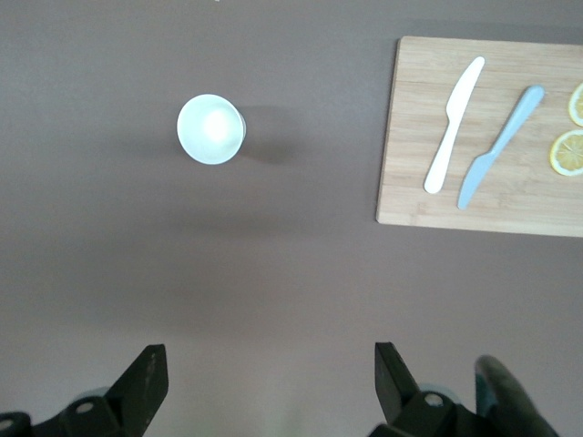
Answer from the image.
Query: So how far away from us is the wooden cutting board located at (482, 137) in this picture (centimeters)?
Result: 44.6 cm
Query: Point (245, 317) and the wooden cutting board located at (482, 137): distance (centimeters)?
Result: 41.7 cm
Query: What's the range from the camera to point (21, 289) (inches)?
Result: 21.6 in
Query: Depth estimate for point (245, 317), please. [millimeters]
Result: 544 mm
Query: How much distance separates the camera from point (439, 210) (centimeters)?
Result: 47.6 cm
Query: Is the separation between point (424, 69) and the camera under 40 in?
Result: yes
